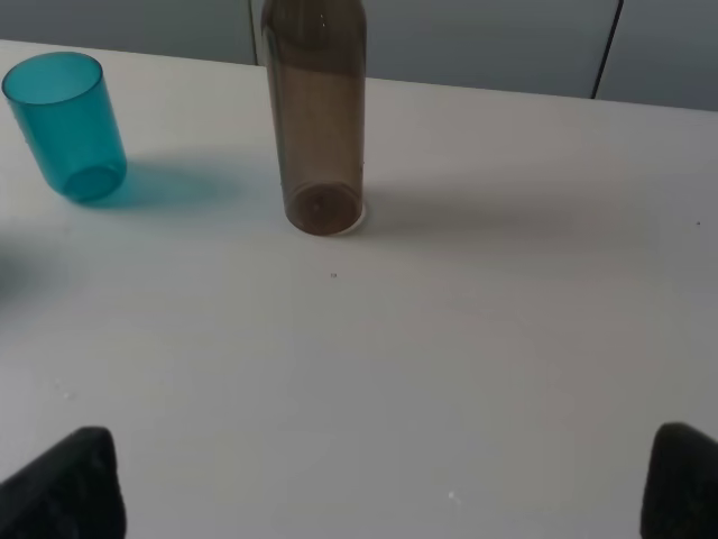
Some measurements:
[request] How far does the camera sit from the point at (135, 305), in centimetres? Roughly is fine.
[reply] about 46 cm
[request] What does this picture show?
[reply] A see-through teal cup and a tall see-through brown bottle stand on a white table, with dark gripper tips at the lower corners.
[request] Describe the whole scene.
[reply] A white tabletop with a few small specks fills most of the view, and grey panels run along behind it. A see-through teal cup stands at the upper left, and a tall brown bottle stands to its right with its top cut off by the edge of the photo. Two black gripper tips show at the bottom left and bottom right.
[request] Distance between the bottle near (318, 124) and the point at (534, 235) please
(Unit: centimetres) Roughly is fine.
[reply] about 19 cm
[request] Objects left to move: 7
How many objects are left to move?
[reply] There are 7 objects left to move.
